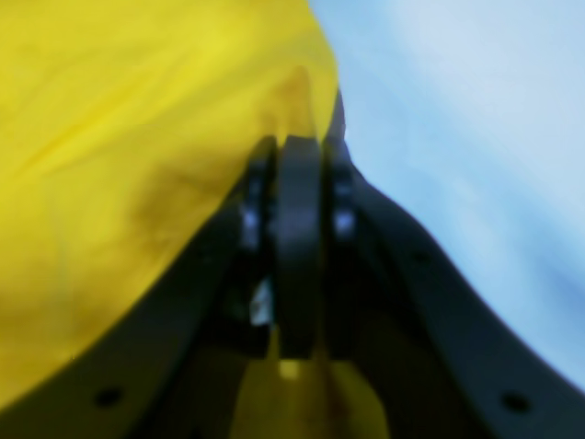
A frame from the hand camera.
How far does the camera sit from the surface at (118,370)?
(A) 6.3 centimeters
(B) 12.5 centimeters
(A) 6.3 centimeters
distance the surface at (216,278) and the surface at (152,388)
2.3 centimeters
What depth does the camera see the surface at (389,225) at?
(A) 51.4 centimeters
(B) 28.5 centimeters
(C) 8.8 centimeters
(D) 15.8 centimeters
(C) 8.8 centimeters
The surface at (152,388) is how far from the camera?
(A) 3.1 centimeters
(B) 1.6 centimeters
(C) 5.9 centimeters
(C) 5.9 centimeters
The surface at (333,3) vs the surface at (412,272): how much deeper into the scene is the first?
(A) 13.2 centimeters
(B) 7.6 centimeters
(B) 7.6 centimeters
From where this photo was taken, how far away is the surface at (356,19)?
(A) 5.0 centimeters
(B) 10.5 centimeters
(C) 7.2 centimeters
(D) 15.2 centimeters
(D) 15.2 centimeters
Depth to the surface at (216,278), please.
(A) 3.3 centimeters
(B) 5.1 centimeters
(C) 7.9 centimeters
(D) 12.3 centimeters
(C) 7.9 centimeters
